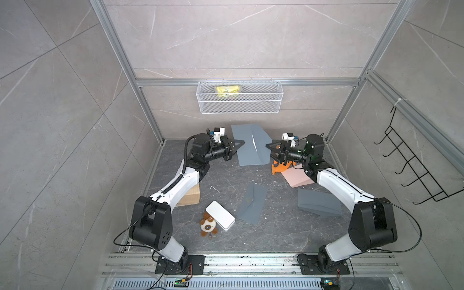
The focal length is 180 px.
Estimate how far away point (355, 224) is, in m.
0.47
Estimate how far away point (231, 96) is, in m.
0.91
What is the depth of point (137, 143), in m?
1.00
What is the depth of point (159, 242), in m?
0.45
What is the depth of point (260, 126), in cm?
81.0
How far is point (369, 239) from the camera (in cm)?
44.3
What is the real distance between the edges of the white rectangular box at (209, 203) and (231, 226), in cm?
15.5
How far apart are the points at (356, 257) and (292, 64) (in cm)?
95.1
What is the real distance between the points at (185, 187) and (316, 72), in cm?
86.2
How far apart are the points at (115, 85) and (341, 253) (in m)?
1.15
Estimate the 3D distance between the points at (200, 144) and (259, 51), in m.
0.55
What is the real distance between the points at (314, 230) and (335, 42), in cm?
88.6
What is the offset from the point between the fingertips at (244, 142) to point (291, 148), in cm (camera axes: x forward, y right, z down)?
-3.1, 19.2, 2.4
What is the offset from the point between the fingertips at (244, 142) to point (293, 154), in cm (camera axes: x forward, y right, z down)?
-4.7, 19.9, 5.1
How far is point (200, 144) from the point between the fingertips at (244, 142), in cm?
21.8
